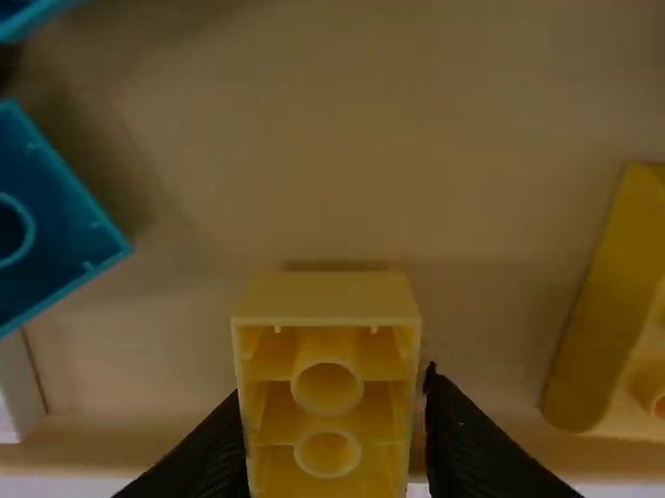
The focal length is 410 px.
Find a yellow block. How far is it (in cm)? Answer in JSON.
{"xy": [326, 359], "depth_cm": 7.0}
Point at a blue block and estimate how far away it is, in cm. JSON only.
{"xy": [51, 223], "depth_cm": 7.2}
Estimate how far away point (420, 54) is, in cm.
7.4
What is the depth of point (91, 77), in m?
0.076
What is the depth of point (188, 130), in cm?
7.9
